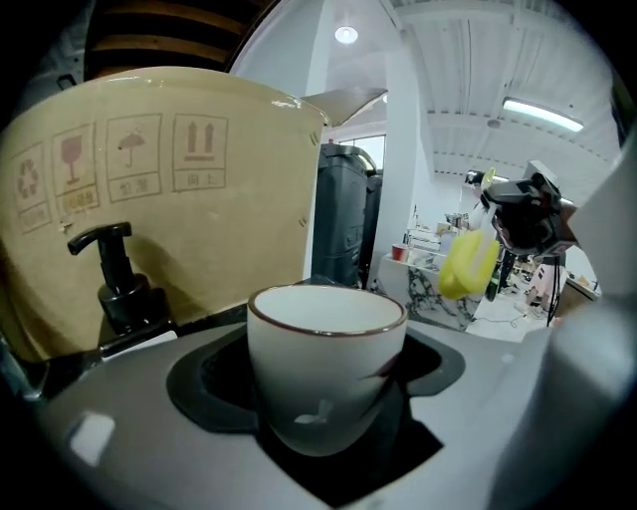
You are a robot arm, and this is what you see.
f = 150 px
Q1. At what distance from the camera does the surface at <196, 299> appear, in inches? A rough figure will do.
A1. 6

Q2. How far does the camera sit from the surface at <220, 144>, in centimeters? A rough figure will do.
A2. 11

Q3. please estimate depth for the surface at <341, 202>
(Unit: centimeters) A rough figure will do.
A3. 75

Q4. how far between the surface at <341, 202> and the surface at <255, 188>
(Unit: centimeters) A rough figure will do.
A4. 65

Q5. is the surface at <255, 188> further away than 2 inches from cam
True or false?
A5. true

